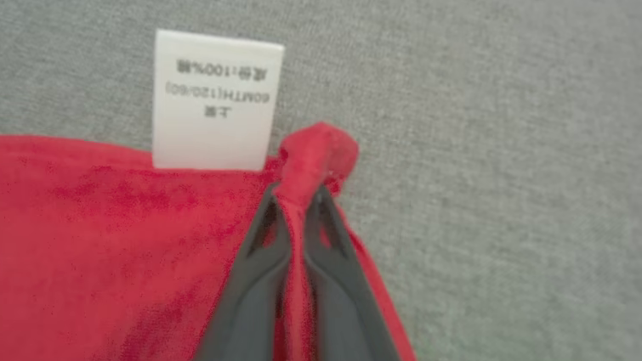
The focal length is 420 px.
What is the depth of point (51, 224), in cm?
9.3
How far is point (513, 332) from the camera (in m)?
0.092
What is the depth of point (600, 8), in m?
0.151
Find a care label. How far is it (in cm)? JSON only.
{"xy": [216, 99], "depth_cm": 8.6}
